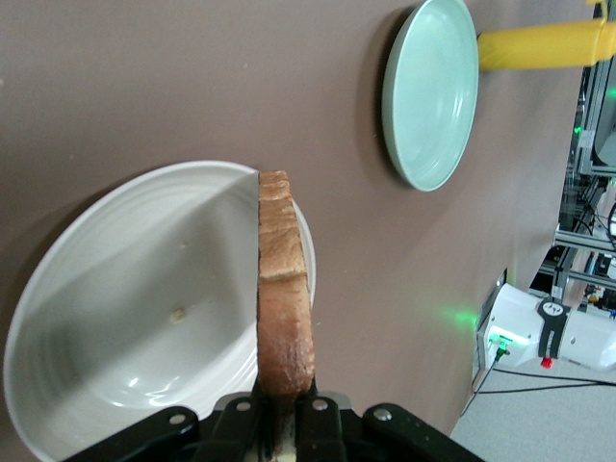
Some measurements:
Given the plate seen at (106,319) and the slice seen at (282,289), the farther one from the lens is the plate.
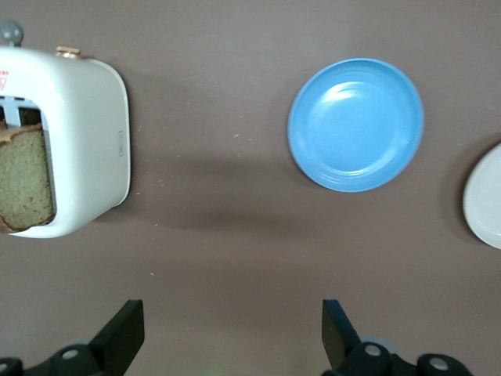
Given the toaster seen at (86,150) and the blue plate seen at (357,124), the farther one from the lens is the blue plate.
